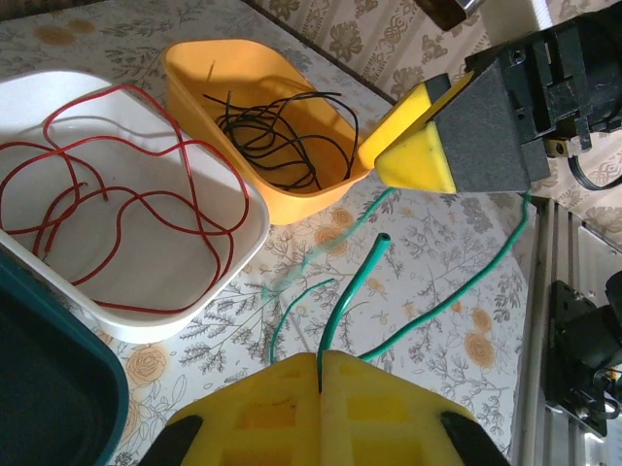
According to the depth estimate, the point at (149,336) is 0.261 metres from the camera.
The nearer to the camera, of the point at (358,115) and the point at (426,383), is the point at (426,383).
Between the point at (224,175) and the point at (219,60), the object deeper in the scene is the point at (219,60).
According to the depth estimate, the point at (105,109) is 0.357 metres from the camera.
